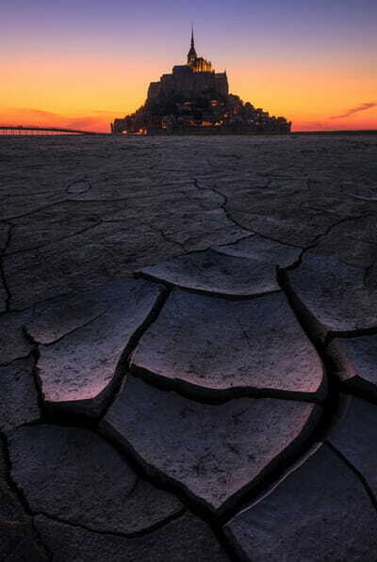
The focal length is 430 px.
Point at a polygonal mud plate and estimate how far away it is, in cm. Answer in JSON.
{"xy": [208, 439], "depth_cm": 60.7}
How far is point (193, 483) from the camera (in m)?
0.604
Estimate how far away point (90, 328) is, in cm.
61.9
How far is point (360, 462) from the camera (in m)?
0.604
